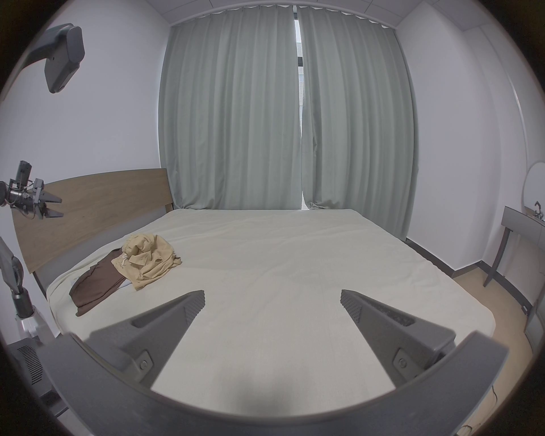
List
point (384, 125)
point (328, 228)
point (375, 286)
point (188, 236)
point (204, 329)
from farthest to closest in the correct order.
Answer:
point (384, 125)
point (328, 228)
point (188, 236)
point (375, 286)
point (204, 329)

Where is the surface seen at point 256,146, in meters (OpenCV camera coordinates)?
(-0.144, -0.683, 1.303)

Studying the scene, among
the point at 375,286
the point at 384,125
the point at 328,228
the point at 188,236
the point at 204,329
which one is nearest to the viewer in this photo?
the point at 204,329

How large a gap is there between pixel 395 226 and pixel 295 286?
5.540 ft

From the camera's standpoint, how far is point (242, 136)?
4.198 ft

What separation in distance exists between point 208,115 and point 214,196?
0.84m

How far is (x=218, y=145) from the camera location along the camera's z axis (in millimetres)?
1317

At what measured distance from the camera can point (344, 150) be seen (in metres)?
1.25

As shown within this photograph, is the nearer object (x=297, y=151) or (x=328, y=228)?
(x=328, y=228)

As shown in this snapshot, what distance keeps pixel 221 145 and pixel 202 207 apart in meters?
0.68

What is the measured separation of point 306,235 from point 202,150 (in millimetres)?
1284

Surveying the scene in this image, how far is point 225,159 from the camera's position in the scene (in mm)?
1384

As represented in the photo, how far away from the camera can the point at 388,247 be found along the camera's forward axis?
67.8 centimetres

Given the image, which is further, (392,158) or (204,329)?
(392,158)

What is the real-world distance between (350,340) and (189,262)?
66.0 cm

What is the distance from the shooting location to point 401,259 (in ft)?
1.80

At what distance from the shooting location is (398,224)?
1417 millimetres

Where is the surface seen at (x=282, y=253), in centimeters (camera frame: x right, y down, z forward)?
(4.7, 16.6, 67.7)

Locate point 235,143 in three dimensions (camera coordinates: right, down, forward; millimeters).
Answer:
(-351, -722, 1300)

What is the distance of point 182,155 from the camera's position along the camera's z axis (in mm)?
1331

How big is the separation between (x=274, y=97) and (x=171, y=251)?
1480 mm

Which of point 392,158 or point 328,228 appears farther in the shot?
point 392,158

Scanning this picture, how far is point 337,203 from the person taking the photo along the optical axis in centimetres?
143.1
